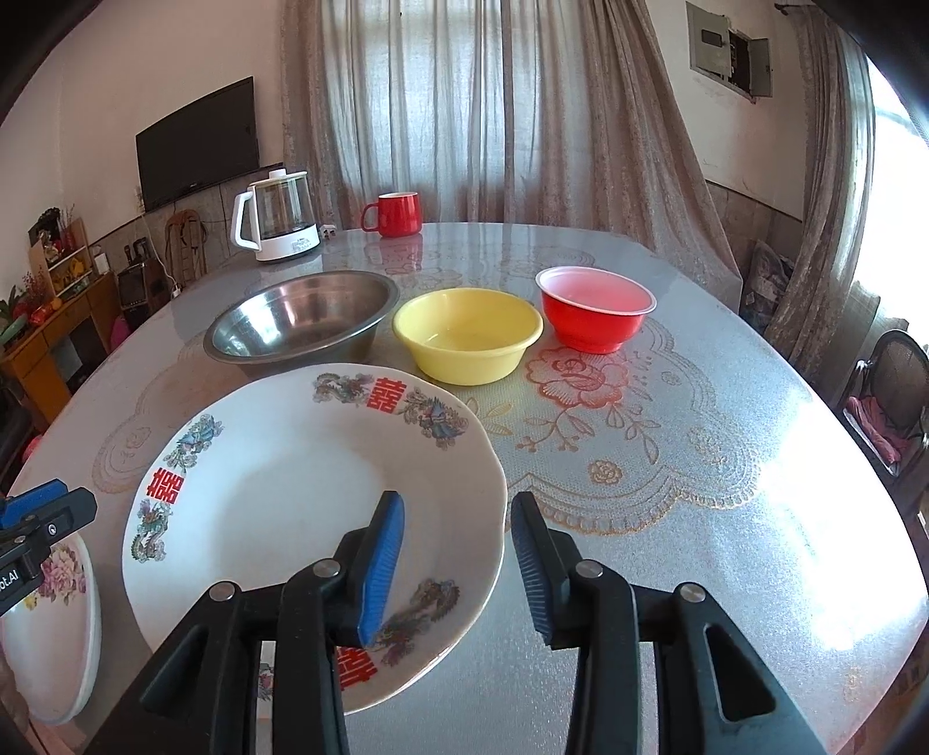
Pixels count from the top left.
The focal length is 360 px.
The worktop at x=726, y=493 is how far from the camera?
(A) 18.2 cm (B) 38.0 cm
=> (A) 18.2 cm
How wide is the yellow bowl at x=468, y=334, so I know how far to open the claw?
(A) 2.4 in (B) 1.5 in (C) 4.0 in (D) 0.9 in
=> (C) 4.0 in
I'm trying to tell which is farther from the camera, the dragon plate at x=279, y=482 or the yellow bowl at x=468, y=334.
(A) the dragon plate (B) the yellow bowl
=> (B) the yellow bowl
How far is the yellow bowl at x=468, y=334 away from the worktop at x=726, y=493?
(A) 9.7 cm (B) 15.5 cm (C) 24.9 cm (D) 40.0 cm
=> (C) 24.9 cm
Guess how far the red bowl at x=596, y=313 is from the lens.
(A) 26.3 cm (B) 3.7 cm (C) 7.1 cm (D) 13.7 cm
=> (A) 26.3 cm
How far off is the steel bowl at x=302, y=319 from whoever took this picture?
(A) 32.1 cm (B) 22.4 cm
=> (A) 32.1 cm
